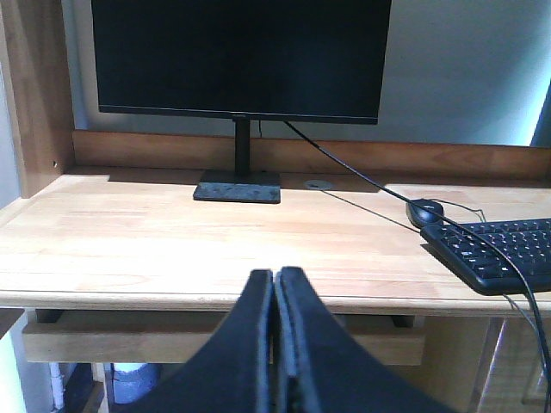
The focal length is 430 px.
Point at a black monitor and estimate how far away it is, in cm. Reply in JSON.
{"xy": [241, 56], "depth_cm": 78.1}
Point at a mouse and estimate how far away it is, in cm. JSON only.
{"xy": [424, 214], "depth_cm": 75.2}
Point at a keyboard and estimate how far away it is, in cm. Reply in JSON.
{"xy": [480, 257], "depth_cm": 59.8}
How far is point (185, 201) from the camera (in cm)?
81.8
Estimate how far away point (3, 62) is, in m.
0.694
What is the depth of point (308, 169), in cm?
102.0
